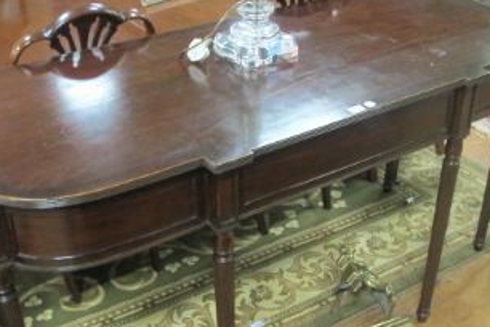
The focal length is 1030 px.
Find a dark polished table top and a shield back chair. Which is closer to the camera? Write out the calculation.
Dark polished table top: at (202, 103), depth ≈ 265.8 cm
Shield back chair: at (84, 39), depth ≈ 304.9 cm
Depths: 265.8 < 304.9
Closer to the camera: dark polished table top
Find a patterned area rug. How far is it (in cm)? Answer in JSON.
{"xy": [188, 305], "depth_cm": 341.8}
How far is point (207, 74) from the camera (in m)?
2.795
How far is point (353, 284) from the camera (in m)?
3.390
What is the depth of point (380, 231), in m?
3.798
